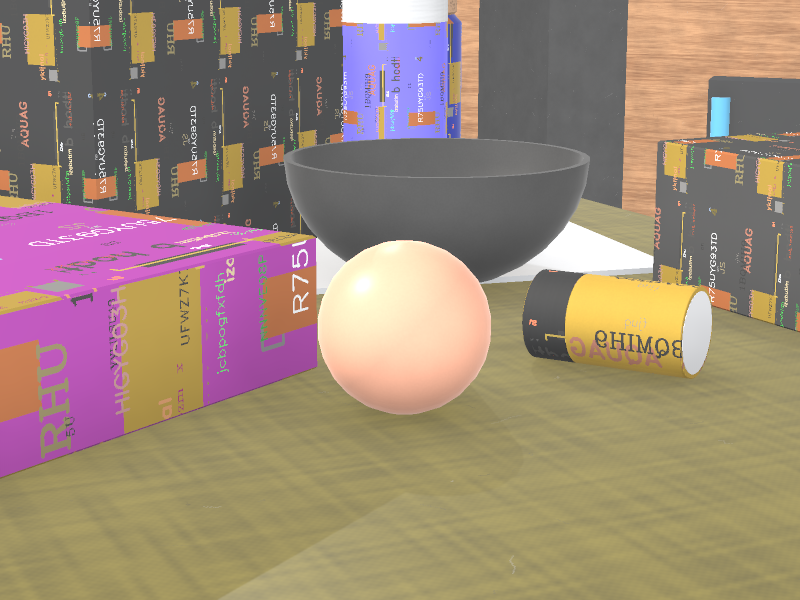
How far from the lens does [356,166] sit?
2.591ft

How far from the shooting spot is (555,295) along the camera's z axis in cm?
58.6

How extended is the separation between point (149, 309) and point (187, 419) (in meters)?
0.040

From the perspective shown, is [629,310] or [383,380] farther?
[629,310]

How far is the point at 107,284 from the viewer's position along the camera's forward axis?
498mm

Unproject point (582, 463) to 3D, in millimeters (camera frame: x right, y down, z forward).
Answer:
(54, 49, 485)

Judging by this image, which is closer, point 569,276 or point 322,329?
point 322,329

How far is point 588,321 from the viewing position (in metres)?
0.578

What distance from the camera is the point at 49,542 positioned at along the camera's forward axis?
1.381 feet

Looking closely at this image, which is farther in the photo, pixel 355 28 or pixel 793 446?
pixel 355 28

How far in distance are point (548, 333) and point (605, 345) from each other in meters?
0.022

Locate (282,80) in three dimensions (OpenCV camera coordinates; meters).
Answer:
(-0.057, -0.106, 0.789)

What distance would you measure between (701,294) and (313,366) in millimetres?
141

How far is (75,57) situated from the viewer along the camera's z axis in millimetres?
673

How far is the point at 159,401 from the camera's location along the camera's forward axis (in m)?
0.522

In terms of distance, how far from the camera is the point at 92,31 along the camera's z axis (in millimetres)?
667

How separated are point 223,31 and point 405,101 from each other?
190 mm
